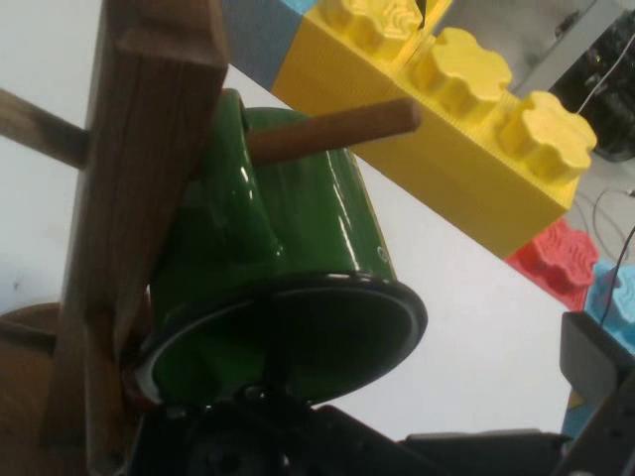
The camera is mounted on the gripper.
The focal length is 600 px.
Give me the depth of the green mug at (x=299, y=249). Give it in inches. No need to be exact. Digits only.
6
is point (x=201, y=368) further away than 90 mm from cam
yes
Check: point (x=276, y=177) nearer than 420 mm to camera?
yes
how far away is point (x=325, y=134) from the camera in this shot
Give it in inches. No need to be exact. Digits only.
6
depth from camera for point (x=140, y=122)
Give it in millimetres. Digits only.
125
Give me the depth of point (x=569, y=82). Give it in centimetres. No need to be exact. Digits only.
191
